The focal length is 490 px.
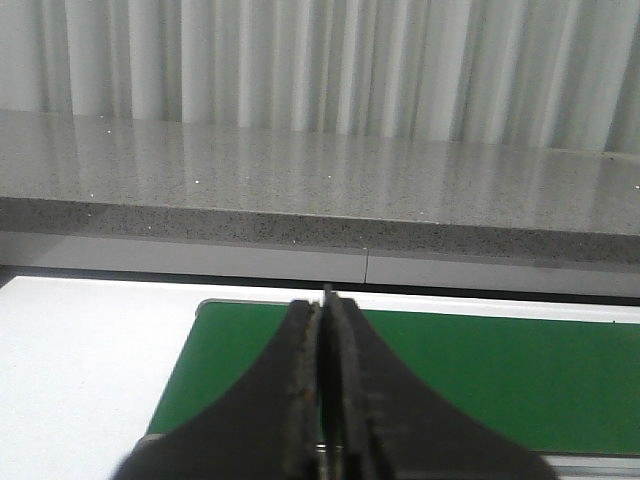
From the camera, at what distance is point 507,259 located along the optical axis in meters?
0.599

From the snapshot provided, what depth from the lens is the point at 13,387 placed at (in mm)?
396

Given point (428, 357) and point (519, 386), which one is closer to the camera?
point (519, 386)

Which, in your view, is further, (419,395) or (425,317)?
(425,317)

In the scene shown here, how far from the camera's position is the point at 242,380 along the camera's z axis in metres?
0.080

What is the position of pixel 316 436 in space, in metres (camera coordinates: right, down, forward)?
(-0.001, 0.033, 0.074)

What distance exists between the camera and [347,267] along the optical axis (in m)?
0.596

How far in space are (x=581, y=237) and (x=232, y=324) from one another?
0.433 m

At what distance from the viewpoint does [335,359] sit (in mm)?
101

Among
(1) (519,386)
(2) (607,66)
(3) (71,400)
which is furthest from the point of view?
(2) (607,66)

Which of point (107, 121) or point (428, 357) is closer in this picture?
point (428, 357)

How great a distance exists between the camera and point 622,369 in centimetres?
36.0

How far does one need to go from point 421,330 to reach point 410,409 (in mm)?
335

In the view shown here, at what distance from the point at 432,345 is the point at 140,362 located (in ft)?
0.838

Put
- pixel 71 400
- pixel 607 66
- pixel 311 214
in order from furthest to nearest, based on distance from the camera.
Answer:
pixel 607 66 → pixel 311 214 → pixel 71 400

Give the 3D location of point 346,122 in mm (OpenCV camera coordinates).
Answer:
(54, -202, 1037)

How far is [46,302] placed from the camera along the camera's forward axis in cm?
52.7

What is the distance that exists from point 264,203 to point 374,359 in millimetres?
513

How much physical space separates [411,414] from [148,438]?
9.45 inches

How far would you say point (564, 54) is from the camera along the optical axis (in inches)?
39.28

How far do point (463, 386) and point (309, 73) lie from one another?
0.806 meters

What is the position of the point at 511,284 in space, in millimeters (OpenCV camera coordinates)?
(237, 83, 614)

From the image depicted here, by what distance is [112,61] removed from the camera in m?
1.016
